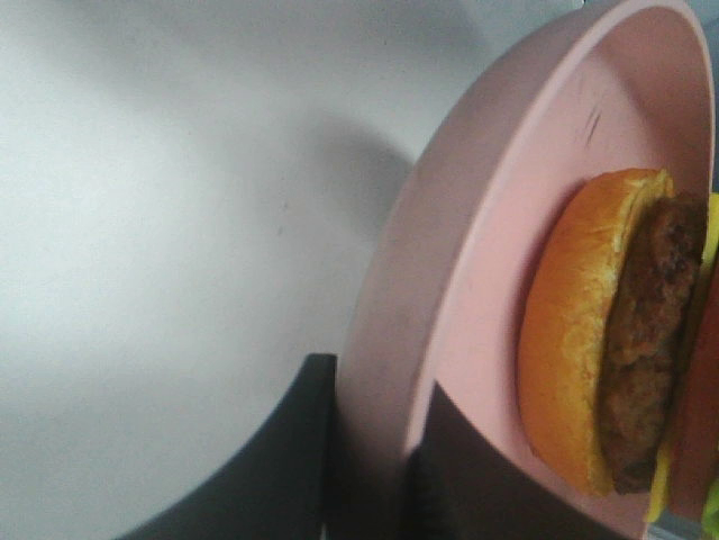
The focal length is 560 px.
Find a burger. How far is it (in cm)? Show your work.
Pixel: (618, 357)
Endpoints: (617, 171), (617, 492)
Apparent span = 492 - 171 = 321 px
Physical span: about 8.4 cm
Depth = focal length * physical span / apparent span = 560 * 8.4 / 321 = 14.7 cm
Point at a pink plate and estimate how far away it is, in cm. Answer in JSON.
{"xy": [604, 90], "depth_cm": 15.1}
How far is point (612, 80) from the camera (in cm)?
15.0
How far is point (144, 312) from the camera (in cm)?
18.6
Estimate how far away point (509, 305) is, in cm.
15.0
